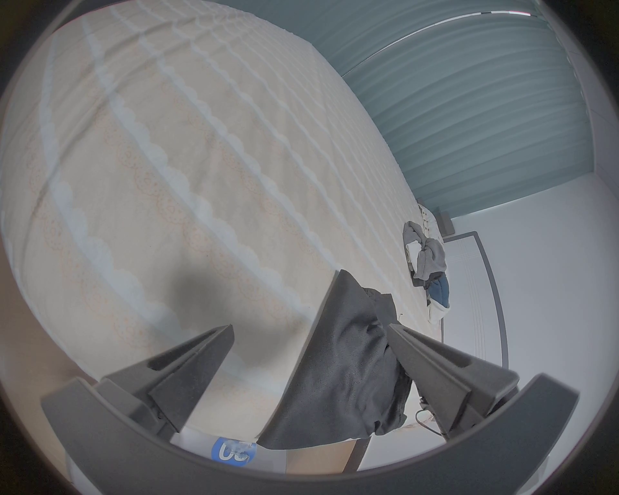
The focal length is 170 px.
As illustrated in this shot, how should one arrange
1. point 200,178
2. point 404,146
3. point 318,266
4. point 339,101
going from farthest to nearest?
point 404,146, point 339,101, point 318,266, point 200,178

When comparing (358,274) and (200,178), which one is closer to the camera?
(200,178)

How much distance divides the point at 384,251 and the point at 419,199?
156.1 centimetres

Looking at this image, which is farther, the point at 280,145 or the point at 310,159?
the point at 310,159

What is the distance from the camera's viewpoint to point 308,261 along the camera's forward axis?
0.601 ft

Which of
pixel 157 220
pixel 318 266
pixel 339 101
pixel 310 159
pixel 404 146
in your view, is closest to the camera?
pixel 157 220

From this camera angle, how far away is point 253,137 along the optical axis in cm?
16.7

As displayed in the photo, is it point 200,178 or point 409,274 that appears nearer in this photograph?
point 200,178

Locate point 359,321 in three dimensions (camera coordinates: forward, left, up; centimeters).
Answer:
(19.3, -6.4, -9.1)

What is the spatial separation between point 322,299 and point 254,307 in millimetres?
84

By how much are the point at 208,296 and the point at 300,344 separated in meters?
0.098

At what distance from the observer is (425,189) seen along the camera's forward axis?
138.4 centimetres

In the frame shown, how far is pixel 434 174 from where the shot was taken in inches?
48.52

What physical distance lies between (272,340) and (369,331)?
13.6 cm

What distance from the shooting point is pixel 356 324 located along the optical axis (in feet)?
0.607

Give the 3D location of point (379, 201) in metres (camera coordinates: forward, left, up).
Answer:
(0.422, -0.194, 0.124)

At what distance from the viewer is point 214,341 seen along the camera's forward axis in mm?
69

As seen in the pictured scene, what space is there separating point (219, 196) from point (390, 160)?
1009mm

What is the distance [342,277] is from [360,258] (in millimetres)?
86

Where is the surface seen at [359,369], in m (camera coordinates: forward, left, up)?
(0.143, -0.052, -0.124)

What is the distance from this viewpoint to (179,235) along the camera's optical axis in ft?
0.322

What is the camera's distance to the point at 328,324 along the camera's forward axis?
0.516ft

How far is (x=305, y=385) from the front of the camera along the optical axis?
0.121m
